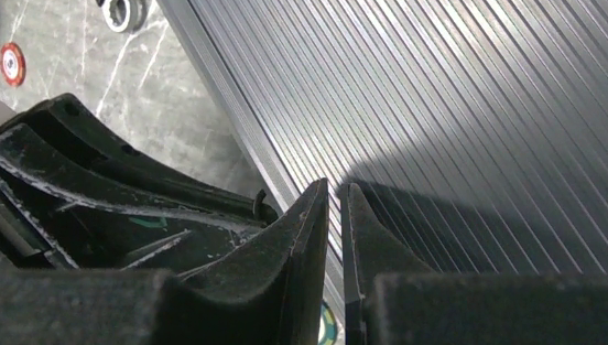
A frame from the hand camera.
Can you tell how far point column 437, row 260 is from the camera?
Relative to the camera, point column 437, row 260 sits at a depth of 0.140 m.

Can you tell how far point column 161, row 42 is from the camera?
Relative to the camera, point column 161, row 42 sits at a depth of 0.339 m.

Can you tell how far point column 229, row 168 is from the camera?
Relative to the camera, point column 229, row 168 sits at a depth of 0.324 m.

Can you tell how far point column 278, row 62 is from the camera?
Relative to the camera, point column 278, row 62 sits at a depth of 0.160 m.

Can you tell how far point column 567, row 246 is from the camera?
Relative to the camera, point column 567, row 246 sits at a depth of 0.118 m.

Can you tell how far point column 237, row 263 is from the camera?
Relative to the camera, point column 237, row 263 sits at a depth of 0.085 m.

How far into the scene is point column 209, row 280, counting from the camera?
The distance from the camera to point column 209, row 280 is 0.077 m.

